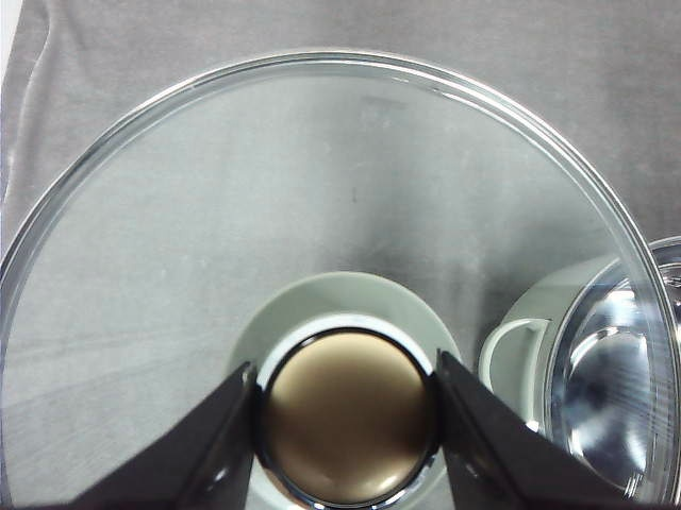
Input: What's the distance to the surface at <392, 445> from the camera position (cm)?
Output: 9.8 cm
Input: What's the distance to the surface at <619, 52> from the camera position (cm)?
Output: 52.3 cm
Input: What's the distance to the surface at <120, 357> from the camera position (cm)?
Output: 42.6 cm
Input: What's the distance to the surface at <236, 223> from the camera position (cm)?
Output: 46.2 cm
